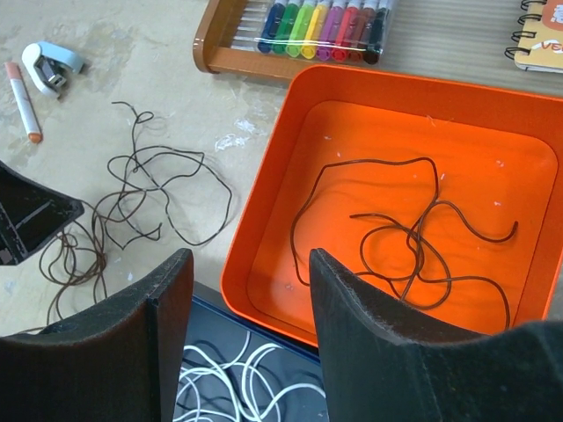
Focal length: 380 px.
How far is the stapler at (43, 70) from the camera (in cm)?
41.3
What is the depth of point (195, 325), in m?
0.318
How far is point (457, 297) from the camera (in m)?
0.260
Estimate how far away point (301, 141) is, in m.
0.320
